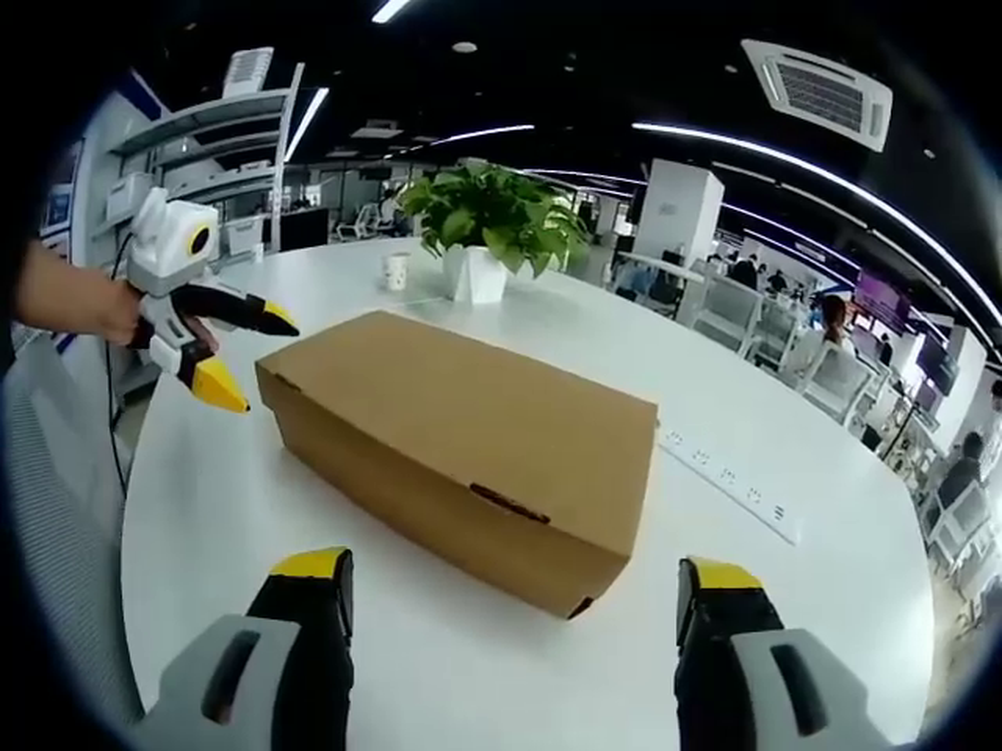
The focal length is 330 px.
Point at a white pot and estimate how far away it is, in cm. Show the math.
Position in the image: (478, 277)
Endpoints: (446, 275), (508, 275)
Span in the image = 508 - 446 = 62 px
Physical span ~ 12.8 cm
Depth = focal length * physical span / span in the image = 330 * 12.8 / 62 = 68.1 cm
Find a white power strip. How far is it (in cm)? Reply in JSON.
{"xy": [728, 477], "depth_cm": 32.4}
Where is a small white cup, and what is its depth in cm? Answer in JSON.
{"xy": [395, 274], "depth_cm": 67.6}
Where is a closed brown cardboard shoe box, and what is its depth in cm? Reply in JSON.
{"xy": [462, 446], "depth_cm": 17.2}
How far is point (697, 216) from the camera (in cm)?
405.7
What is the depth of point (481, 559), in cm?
18.1
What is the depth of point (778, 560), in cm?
22.4
